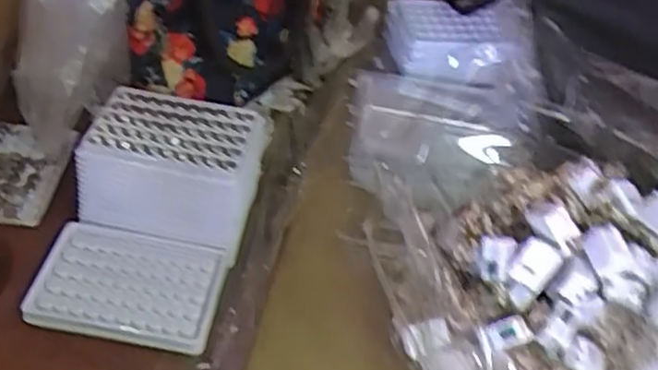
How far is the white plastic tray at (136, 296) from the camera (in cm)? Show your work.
Edge pixels: (36, 274), (216, 308)
Real span ≈ 13.5 cm
Apparent span = sqrt((216 - 36)^2 + (308 - 274)^2) = 183 px
Focal length ≈ 710 px
Distance from the camera = focal length * real span / apparent span = 710 * 13.5 / 183 = 52.4 cm
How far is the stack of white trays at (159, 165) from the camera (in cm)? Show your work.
Edge pixels: (80, 140), (256, 193)
Real span ≈ 14.9 cm
Apparent span = sqrt((256 - 80)^2 + (193 - 140)^2) = 184 px
Distance from the camera = focal length * real span / apparent span = 710 * 14.9 / 184 = 57.5 cm
